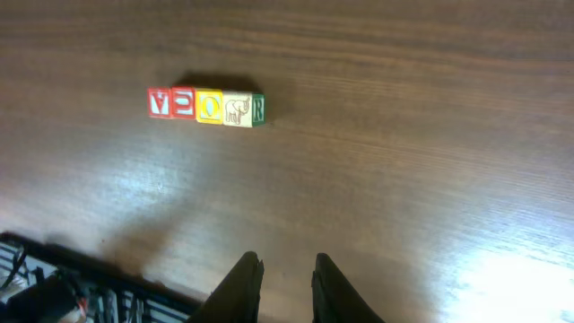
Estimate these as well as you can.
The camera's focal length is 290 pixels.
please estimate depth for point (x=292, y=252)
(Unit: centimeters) 32.0
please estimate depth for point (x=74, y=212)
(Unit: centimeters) 43.5
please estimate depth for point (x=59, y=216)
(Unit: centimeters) 44.9
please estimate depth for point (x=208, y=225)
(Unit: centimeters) 35.2
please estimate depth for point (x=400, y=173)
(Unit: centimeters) 26.4
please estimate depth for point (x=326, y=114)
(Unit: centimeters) 27.6
